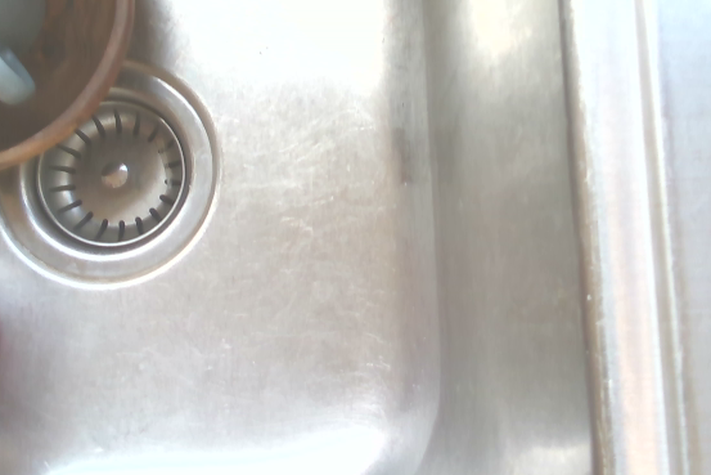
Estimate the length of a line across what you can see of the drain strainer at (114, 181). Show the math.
True size ~ 7.4 cm
Endpoints: (61, 228), (172, 132)
Size in the image = sqrt((172 - 61)**2 + (228 - 132)**2) = 147 px
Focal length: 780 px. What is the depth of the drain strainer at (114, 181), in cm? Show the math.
Distance from the camera = focal length * true size / size in the image = 780 * 7.4 / 147 = 39.3 cm
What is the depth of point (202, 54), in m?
0.40
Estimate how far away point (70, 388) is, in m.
0.39
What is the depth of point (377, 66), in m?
0.40
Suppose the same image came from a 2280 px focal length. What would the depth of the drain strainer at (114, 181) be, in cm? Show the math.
Distance from the camera = focal length * true size / size in the image = 2280 * 7.4 / 147 = 114.8 cm
